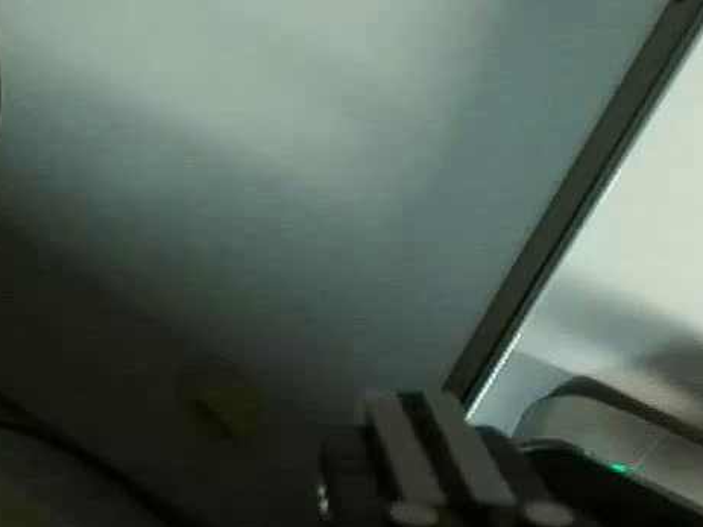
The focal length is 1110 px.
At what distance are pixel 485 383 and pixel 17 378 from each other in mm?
452

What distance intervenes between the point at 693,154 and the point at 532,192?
7.45 inches

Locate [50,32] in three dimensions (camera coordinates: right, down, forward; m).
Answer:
(-0.186, -0.143, 0.685)

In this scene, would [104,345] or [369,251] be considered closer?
[369,251]

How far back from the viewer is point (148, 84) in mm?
674

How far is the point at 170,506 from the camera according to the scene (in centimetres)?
79.2

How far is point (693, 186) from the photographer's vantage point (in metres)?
0.43

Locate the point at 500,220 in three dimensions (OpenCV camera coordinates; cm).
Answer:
(7.9, -2.2, 62.5)

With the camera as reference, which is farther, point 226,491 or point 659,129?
point 226,491

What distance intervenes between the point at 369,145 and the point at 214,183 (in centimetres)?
10.7

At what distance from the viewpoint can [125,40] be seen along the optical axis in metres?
0.67

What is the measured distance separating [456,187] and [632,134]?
0.633 ft

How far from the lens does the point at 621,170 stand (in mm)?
439

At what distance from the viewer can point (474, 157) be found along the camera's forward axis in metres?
0.61

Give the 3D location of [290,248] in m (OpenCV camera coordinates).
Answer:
(-0.038, -0.009, 0.683)

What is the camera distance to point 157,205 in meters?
0.71

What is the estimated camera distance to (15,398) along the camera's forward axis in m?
0.83

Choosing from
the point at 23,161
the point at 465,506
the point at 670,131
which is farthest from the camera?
the point at 23,161

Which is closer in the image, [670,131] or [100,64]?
[670,131]

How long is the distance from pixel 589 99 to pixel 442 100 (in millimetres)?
76

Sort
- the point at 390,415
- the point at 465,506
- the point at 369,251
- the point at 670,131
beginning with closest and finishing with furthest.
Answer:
the point at 465,506 < the point at 390,415 < the point at 670,131 < the point at 369,251

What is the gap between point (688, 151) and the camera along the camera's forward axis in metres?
0.42

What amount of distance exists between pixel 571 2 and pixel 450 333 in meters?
0.20
